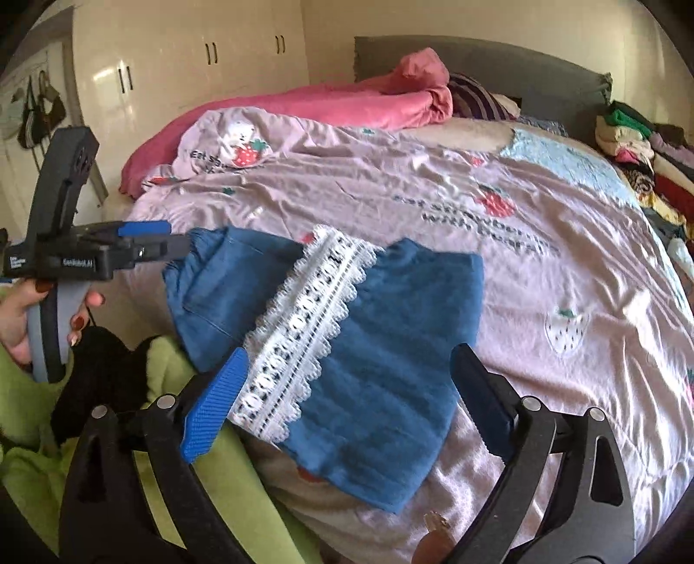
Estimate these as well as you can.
Question: Does the photo show a white wardrobe?
Answer: yes

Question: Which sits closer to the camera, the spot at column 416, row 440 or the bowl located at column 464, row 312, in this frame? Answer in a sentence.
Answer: This image doesn't seem to have a bowl in it.

